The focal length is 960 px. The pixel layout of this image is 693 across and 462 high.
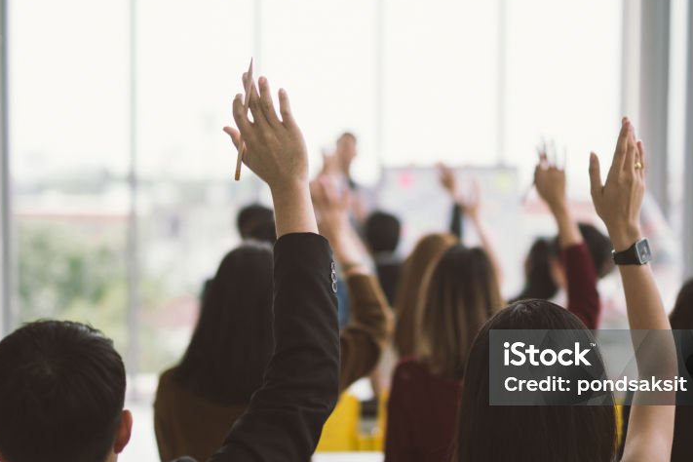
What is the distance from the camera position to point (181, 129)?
299 inches

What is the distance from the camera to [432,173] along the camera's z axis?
7132 mm

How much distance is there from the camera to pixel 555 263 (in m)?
3.92

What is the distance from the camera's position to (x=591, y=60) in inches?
306

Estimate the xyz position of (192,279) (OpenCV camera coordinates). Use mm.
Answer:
(-1227, 387, 7731)

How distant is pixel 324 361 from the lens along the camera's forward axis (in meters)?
1.18

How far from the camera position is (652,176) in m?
8.08

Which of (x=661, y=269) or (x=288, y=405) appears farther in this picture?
(x=661, y=269)

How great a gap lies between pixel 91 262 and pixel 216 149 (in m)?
1.35

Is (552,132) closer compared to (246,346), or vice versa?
(246,346)

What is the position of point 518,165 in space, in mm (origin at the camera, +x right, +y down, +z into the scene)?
(1311, -503, 7302)

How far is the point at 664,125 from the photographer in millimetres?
7694

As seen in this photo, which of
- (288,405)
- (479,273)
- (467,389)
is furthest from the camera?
(479,273)

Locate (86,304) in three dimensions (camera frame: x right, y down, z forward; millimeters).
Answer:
(-2066, 587, 7734)

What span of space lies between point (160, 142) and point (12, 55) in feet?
4.24

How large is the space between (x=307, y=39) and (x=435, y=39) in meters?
1.02

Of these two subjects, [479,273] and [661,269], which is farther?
[661,269]

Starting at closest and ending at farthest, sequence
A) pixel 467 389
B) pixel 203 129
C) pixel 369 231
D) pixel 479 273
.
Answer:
pixel 467 389, pixel 479 273, pixel 369 231, pixel 203 129

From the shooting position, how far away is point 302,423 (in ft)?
3.73

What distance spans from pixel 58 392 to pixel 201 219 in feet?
21.8

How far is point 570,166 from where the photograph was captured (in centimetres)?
768

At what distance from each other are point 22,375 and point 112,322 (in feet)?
22.4

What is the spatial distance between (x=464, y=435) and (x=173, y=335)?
6.63 metres
